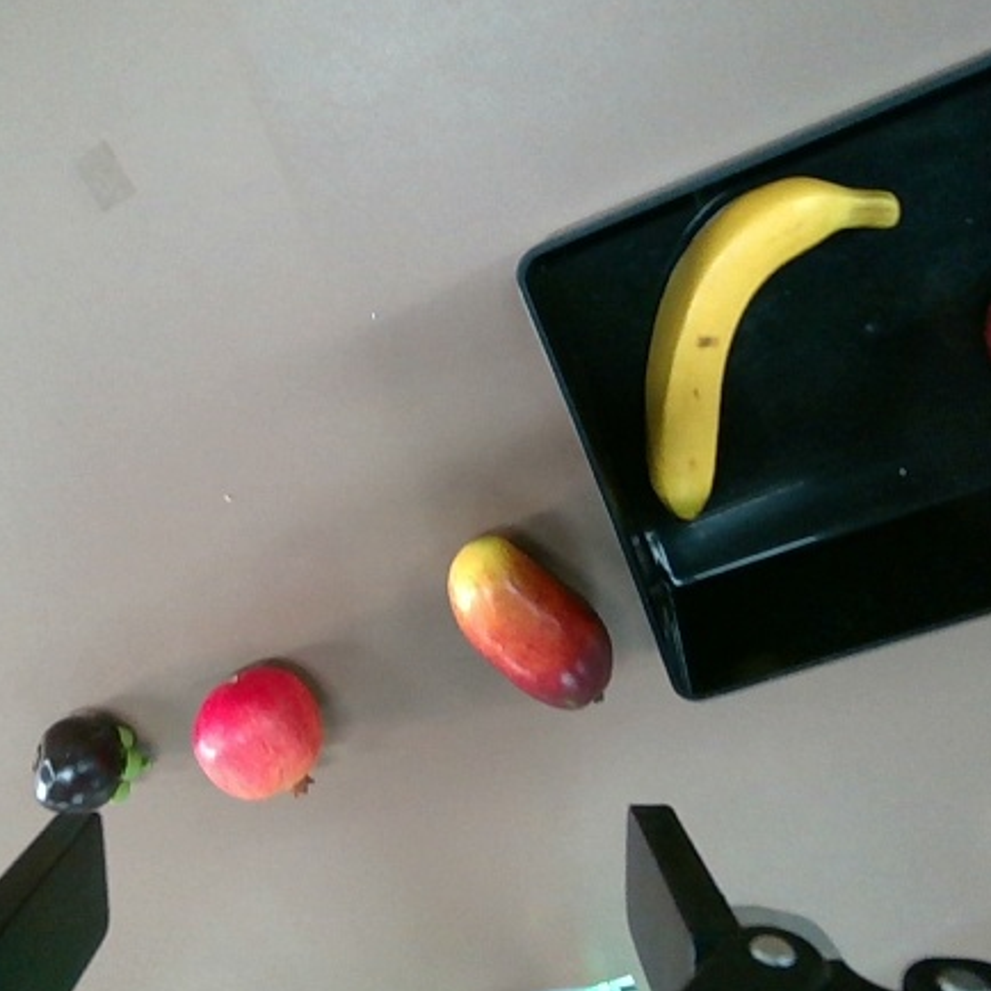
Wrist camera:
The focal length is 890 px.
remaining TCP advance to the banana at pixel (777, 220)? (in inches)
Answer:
about 10.6 inches
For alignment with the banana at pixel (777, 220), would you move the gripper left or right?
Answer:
right
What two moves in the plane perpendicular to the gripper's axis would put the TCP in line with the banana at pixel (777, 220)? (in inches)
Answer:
right by 6.9 inches, up by 6.6 inches
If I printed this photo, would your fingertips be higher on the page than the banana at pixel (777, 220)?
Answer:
no
